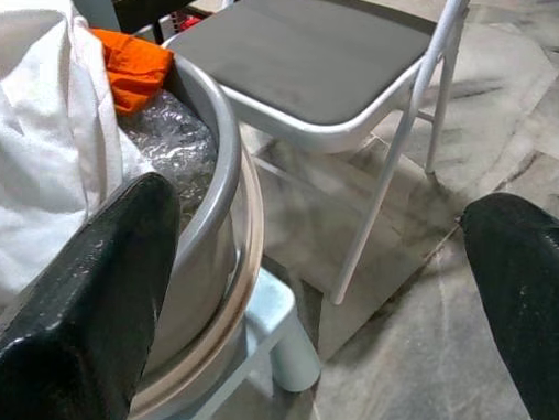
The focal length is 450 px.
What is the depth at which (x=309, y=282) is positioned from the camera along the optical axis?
3.005 feet

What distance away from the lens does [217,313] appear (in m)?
0.393

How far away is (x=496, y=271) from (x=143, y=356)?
0.070 m

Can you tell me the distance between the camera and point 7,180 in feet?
0.912

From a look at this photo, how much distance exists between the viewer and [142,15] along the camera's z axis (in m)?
0.861

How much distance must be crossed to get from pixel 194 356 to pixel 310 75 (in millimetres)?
444

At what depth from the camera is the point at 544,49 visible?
4.233ft

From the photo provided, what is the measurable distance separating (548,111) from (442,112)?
0.475 metres

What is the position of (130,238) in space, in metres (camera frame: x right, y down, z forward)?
(-0.025, 0.005, 0.075)

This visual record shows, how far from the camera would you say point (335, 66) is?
2.187 feet

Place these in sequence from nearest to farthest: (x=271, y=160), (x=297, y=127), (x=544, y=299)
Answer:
(x=544, y=299) → (x=297, y=127) → (x=271, y=160)

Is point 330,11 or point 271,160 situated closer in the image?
point 330,11

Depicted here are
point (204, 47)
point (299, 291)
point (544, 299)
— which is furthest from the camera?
point (299, 291)

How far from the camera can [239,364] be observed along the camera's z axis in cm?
56.4

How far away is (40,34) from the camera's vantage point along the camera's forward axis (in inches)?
12.46

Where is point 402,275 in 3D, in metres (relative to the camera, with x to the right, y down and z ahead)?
(0.253, 0.135, 0.907)

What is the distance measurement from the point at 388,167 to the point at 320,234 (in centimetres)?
29.3

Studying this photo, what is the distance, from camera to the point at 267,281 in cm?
61.7

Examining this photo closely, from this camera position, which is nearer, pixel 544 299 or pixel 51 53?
pixel 544 299

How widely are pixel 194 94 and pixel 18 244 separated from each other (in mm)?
200

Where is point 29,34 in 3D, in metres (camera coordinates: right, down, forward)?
(-0.178, -0.124, 0.313)

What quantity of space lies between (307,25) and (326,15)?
0.159 feet

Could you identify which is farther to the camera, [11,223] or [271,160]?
[271,160]
